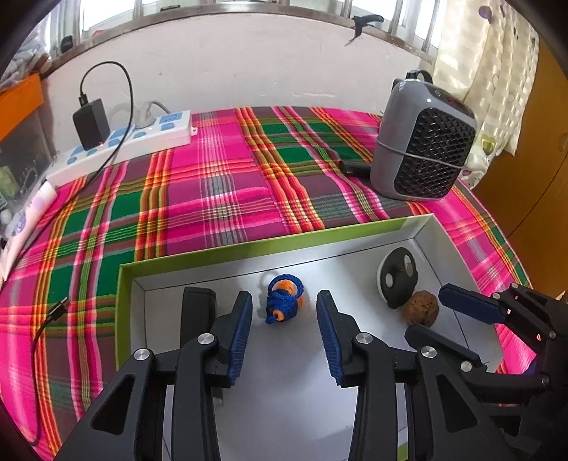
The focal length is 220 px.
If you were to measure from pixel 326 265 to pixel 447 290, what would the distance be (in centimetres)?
9.6

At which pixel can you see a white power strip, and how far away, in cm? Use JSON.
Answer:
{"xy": [121, 145], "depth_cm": 20.3}

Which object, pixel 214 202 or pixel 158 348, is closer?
pixel 158 348

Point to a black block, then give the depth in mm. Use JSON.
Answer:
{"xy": [198, 305], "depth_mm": 105}

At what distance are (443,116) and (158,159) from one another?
1.000 feet

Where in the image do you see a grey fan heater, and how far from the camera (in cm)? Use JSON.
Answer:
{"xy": [424, 145], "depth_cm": 15.3}

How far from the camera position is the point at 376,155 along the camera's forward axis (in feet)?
0.614

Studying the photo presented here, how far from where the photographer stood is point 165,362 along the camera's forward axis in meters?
0.066

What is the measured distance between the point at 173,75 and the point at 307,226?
0.380 m

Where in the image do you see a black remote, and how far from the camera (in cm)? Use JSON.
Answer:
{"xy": [398, 277], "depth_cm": 13.4}

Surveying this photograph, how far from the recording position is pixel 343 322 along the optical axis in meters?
0.090

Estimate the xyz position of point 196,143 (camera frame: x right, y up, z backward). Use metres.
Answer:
(-0.112, 0.126, -0.246)

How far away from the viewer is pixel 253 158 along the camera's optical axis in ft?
0.765

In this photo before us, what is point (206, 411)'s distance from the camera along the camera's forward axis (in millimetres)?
45

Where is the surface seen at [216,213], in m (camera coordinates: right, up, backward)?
(-0.056, 0.023, -0.177)

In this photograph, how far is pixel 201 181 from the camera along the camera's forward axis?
20.0 centimetres

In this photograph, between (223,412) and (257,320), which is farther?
(257,320)

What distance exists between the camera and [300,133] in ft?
0.933

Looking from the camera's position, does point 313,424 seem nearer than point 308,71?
Yes

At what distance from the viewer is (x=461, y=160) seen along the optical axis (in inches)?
6.54

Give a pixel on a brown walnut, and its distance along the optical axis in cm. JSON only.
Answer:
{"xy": [421, 307], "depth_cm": 12.0}

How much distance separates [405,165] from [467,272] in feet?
0.360

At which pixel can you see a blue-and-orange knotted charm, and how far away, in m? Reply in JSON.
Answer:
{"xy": [284, 299], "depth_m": 0.120}
